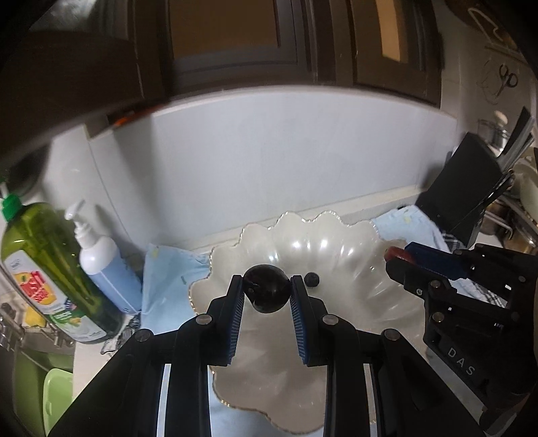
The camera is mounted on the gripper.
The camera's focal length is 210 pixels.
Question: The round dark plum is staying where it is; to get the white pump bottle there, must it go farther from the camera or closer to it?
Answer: closer

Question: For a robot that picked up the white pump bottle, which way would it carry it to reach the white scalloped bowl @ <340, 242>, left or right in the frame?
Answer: right

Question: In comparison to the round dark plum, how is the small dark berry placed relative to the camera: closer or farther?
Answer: farther

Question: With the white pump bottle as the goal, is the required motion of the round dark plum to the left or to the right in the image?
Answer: left

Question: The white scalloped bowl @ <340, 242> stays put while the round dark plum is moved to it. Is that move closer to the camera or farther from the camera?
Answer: farther

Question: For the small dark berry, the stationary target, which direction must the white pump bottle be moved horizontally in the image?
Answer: right

